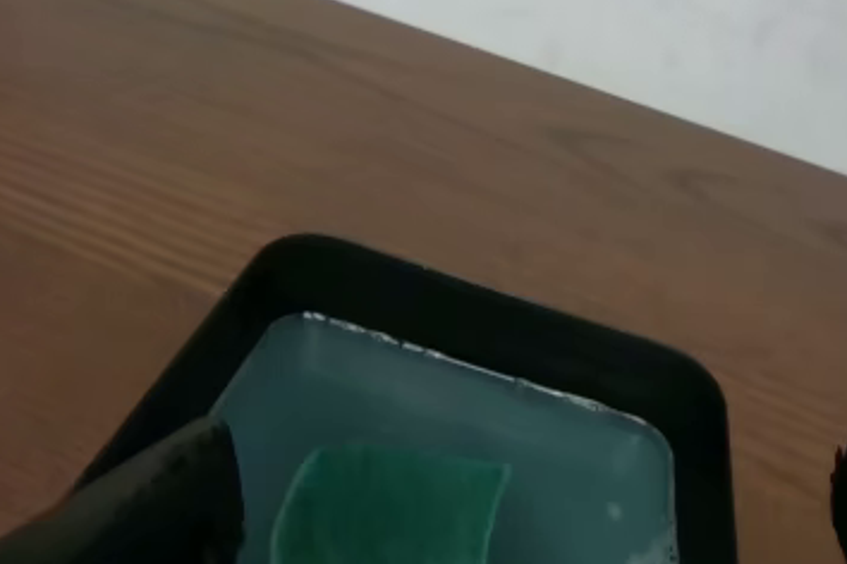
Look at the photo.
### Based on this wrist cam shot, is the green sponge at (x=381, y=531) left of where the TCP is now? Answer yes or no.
yes

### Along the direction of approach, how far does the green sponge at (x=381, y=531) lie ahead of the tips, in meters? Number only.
0.089

